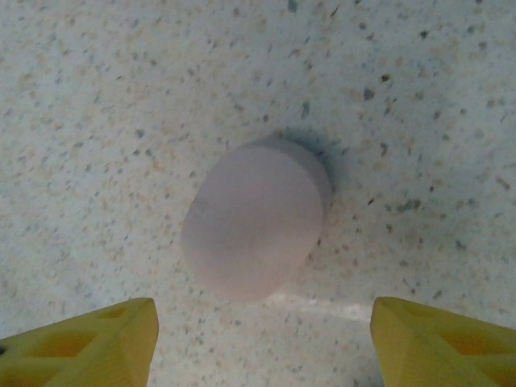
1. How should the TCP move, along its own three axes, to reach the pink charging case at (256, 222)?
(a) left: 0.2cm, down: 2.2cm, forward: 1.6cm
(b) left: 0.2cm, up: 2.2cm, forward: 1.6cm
(b)
